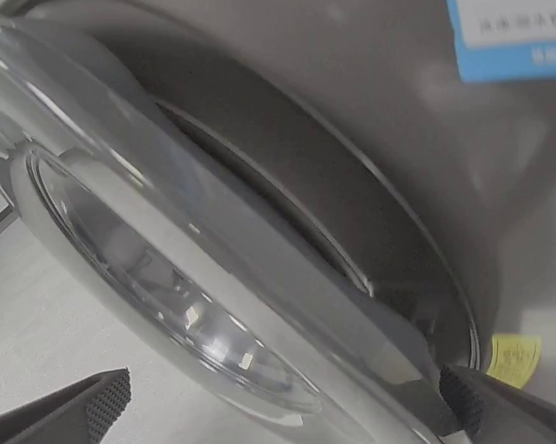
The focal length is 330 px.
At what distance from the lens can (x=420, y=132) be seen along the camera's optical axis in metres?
0.073

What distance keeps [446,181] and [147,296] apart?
390 mm

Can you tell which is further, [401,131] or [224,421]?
[224,421]

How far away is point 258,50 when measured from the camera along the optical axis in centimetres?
7.8

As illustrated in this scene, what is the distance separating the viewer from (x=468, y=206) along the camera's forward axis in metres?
0.080

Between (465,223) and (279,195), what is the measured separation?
61 millimetres

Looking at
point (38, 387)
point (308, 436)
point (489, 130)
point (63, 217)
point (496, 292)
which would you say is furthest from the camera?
point (38, 387)

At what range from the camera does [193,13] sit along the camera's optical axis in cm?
7.8

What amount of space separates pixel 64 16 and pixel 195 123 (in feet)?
0.237

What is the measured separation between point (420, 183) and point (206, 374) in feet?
1.215

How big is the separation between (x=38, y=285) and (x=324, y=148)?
189.7cm

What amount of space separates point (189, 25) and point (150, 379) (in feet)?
2.994

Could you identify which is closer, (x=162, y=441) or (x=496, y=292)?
(x=496, y=292)

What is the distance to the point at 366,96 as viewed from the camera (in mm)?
73

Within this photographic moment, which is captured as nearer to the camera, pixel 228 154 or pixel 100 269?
pixel 228 154

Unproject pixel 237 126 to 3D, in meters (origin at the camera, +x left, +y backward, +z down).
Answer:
(0.013, -0.103, -0.031)

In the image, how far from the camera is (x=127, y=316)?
39.9 cm

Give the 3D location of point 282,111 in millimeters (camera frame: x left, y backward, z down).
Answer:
(-1, -89, -31)

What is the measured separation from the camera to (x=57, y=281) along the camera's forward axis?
1.422 metres

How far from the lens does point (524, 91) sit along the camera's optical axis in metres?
0.053

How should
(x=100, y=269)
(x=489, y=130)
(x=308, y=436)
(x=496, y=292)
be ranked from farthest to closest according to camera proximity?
1. (x=100, y=269)
2. (x=308, y=436)
3. (x=496, y=292)
4. (x=489, y=130)

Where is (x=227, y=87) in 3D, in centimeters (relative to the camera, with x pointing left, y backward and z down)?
(1.5, -9.3, -4.0)

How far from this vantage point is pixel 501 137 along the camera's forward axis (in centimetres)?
6.3
